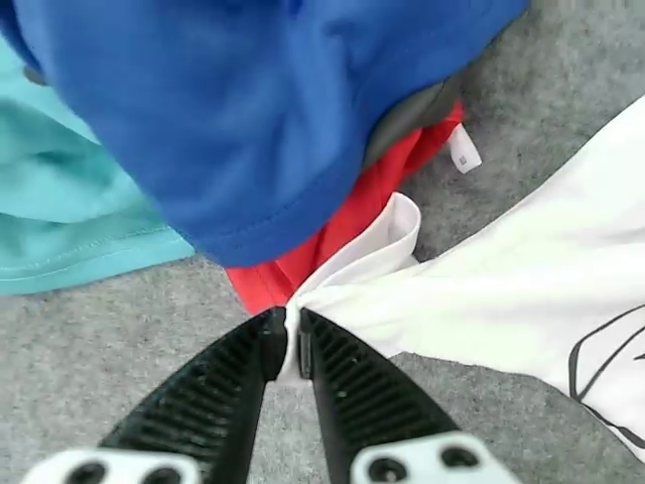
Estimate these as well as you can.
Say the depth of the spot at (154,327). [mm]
Around 222 mm.
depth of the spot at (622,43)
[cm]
I'd estimate 18.5 cm.
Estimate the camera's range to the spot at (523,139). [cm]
Approximately 19.5 cm.
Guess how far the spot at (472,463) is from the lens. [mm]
73 mm from the camera.
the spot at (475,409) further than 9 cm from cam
Yes
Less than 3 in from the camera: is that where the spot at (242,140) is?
No
